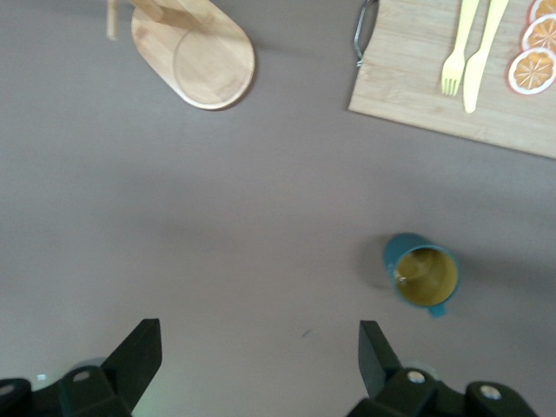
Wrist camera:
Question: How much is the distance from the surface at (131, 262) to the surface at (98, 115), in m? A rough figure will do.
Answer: around 0.26 m

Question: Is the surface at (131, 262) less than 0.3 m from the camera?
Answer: nope

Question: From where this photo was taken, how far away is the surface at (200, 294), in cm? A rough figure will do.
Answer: around 57 cm

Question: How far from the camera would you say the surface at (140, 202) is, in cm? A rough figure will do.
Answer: around 57 cm

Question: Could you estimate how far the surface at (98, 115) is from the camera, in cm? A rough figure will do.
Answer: around 56 cm

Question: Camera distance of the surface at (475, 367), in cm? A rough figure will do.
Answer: around 52 cm

